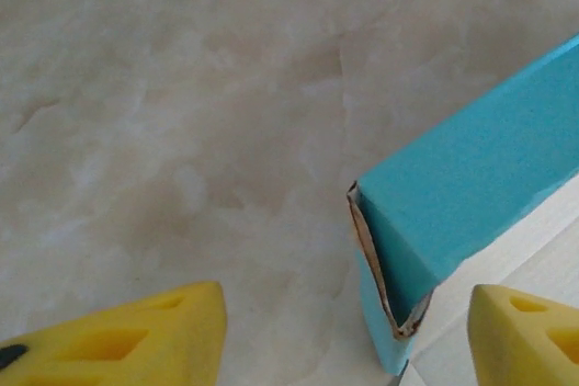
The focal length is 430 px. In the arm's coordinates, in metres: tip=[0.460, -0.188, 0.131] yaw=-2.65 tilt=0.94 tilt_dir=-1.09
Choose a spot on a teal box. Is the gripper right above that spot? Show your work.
Teal box: at (436, 202)
Where the gripper would land: (344, 341)
Offset right in the picture ~ 0.016 m
Offset up in the picture ~ 0.014 m
Picture right, in the arm's axes = (cos(yaw), sin(yaw)) = (cos(-2.65), sin(-2.65)) = (-0.882, -0.472)
Picture up, in the arm's axes = (-sin(yaw), cos(yaw)) = (0.472, -0.882)
Move = offset right * picture right + offset up * picture up = 0.016 * (-0.882, -0.472) + 0.014 * (0.472, -0.882) = (-0.008, -0.020) m
Goal = tip + move = (0.460, -0.188) + (-0.008, -0.020) = (0.452, -0.208) m
Length of the move = sqrt((-0.008)**2 + (-0.020)**2) = 0.022 m
Lined up (within 0.02 m)? 0.022 >= 0.02, so no
